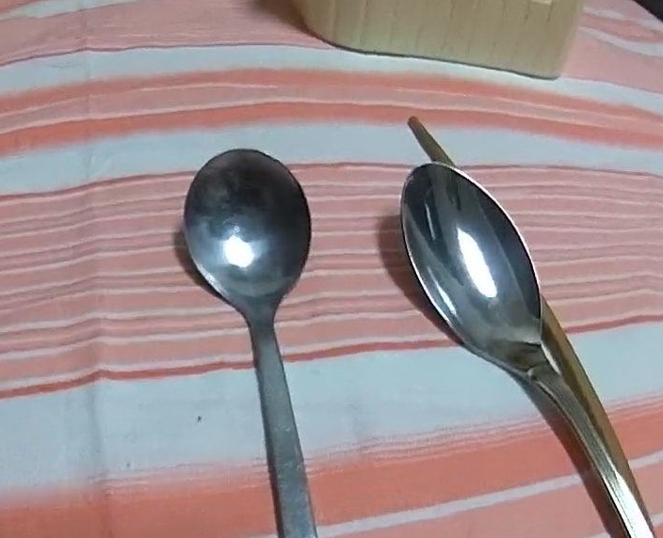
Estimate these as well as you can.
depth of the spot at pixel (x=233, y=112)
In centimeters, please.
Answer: about 22.4 centimeters
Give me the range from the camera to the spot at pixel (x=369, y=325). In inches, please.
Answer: about 6.2 inches
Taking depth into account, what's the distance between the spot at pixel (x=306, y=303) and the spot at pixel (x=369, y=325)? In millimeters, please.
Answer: about 18 millimeters
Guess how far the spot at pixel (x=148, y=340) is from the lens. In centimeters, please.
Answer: about 14.0 centimeters
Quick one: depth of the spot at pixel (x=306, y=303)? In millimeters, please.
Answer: about 158 millimeters
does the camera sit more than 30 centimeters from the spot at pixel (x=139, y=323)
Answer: no
